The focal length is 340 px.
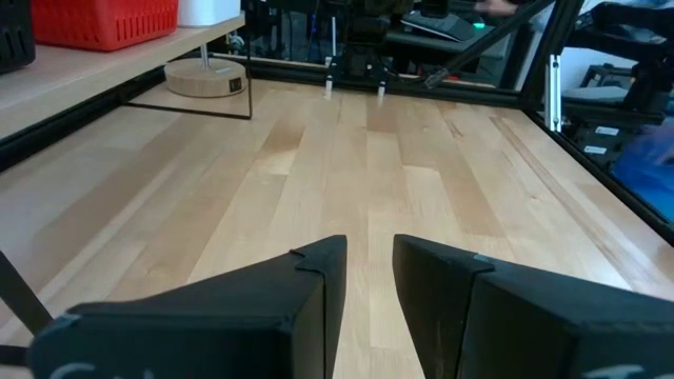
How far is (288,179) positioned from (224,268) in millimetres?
170

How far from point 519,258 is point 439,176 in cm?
17.7

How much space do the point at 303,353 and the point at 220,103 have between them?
26.15 inches

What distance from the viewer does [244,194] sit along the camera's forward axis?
0.386 m

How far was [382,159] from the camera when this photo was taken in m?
0.519

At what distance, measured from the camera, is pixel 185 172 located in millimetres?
411

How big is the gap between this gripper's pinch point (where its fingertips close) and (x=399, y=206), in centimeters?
30.5

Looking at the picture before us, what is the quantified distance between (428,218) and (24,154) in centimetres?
47.4

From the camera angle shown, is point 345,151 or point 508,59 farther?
point 508,59

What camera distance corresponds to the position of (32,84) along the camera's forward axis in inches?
6.92

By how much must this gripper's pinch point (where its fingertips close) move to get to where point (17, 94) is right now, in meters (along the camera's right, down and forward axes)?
(-0.167, -0.067, 0.054)

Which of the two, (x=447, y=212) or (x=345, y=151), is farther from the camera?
(x=345, y=151)

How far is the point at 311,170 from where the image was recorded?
46.1cm

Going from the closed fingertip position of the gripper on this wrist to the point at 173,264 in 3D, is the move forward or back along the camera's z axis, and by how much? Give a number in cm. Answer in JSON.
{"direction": "forward", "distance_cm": 16.9}

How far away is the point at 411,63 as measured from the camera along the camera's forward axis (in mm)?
920

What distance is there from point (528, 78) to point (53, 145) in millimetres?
819

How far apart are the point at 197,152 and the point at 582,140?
0.797 meters

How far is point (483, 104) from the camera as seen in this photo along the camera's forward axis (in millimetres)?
753

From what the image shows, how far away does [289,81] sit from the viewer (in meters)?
0.797

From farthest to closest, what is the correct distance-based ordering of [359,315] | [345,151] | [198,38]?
[345,151] > [198,38] > [359,315]

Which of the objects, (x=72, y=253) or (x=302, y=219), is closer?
(x=72, y=253)

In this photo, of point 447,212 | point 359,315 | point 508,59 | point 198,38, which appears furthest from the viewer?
point 508,59

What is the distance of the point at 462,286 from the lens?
0.062m

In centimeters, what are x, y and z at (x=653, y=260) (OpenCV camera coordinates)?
(34.2, 7.3, 36.8)

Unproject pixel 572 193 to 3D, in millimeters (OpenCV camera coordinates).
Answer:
(334, -1, 485)

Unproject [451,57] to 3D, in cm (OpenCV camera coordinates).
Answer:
(28.1, -34.5, 85.7)

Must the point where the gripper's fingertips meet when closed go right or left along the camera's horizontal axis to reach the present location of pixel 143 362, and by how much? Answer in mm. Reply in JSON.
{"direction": "left", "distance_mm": 32}
